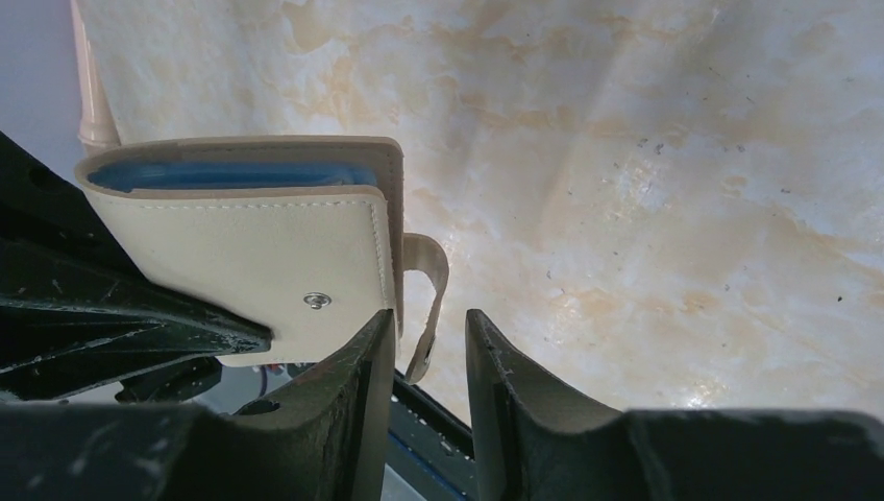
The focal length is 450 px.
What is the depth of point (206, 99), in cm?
37.2
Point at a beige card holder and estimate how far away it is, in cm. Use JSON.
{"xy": [293, 255], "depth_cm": 12.3}
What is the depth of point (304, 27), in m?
0.269
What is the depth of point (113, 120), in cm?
52.5
